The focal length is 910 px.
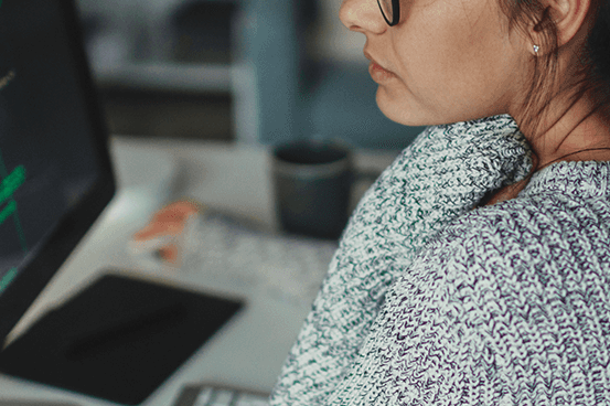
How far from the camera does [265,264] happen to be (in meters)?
1.12

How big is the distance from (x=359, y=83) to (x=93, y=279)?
155 centimetres

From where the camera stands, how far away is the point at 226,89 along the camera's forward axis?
13.0 ft

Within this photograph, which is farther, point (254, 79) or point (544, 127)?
point (254, 79)

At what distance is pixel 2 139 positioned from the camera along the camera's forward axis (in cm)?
85

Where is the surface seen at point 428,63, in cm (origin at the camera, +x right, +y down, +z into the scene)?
(10, -11, 75)

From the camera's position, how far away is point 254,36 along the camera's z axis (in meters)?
2.58

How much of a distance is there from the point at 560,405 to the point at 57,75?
2.04ft

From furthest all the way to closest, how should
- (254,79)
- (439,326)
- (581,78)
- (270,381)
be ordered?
(254,79) → (270,381) → (581,78) → (439,326)

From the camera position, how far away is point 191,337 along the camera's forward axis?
3.33 ft

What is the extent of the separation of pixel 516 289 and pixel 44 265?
52 centimetres

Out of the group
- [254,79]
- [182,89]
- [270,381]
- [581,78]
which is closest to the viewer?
[581,78]

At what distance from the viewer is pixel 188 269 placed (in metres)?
1.17

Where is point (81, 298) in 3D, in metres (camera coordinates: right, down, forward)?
(-0.26, 0.11, 1.09)

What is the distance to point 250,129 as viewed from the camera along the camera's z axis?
3116mm

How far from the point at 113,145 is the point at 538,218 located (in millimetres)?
995

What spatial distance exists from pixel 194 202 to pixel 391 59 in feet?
1.89

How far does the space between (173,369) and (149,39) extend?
317cm

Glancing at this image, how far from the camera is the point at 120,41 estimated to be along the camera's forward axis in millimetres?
3933

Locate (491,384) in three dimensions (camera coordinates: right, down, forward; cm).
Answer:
(12, 12, 57)

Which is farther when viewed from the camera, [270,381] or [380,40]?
[270,381]

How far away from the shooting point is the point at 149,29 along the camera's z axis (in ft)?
13.0

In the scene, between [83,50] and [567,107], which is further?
[83,50]
